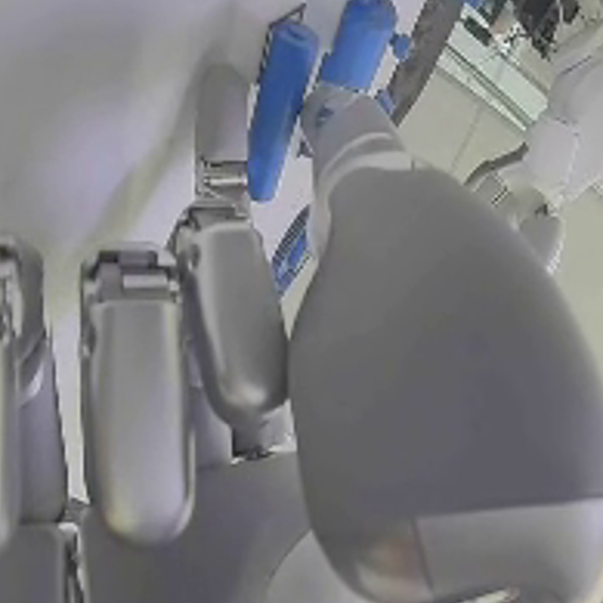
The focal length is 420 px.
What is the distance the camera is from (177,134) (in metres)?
0.12

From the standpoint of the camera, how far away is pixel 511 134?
121.3 cm

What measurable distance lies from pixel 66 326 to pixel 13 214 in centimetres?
5.3

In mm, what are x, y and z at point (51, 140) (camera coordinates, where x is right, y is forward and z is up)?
(-55, 79, 26)

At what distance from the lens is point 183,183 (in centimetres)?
14.1

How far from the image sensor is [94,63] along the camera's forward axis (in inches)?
2.99

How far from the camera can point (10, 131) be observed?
68 millimetres

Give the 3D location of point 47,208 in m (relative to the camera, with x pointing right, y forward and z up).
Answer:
(-0.062, 0.089, 0.016)

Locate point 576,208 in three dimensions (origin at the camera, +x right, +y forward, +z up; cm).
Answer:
(88.0, 114.8, 20.5)

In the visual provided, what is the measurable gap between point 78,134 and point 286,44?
5.6 centimetres

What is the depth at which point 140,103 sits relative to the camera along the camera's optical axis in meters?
0.10

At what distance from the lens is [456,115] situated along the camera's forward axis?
4.058ft

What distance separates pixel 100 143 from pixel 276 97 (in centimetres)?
4.9

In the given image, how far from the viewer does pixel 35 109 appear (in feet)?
0.23

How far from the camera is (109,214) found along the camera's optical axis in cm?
11.4
